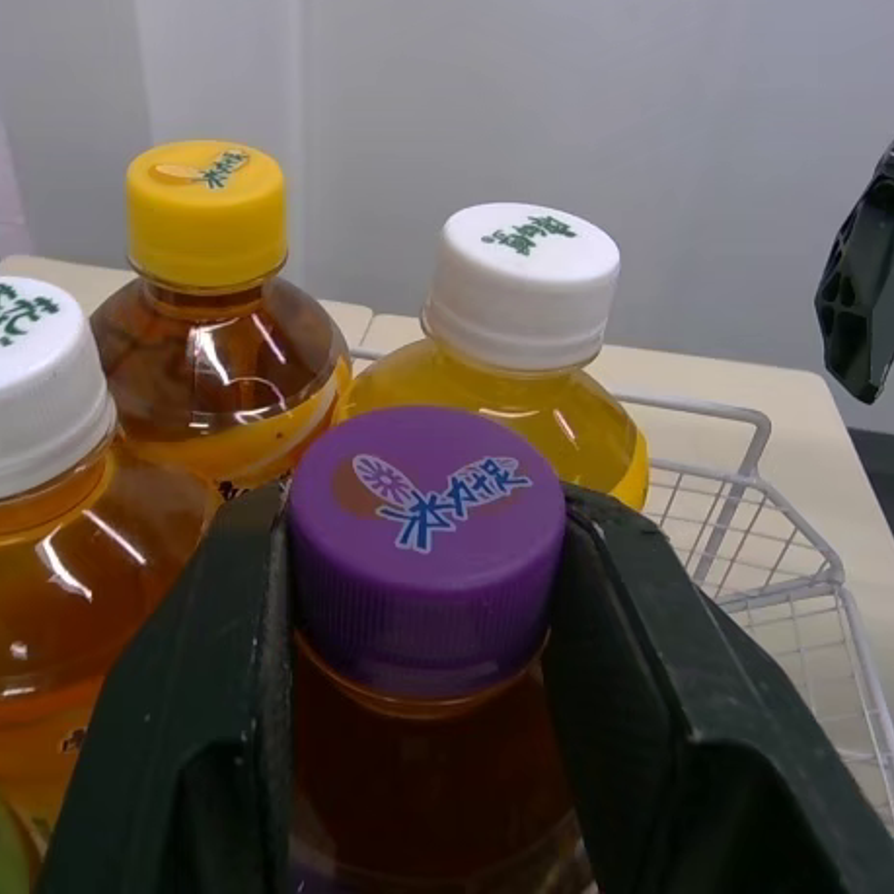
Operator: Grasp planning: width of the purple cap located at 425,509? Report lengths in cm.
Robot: 2.8 centimeters.
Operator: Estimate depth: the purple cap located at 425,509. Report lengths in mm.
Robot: 82 millimeters.
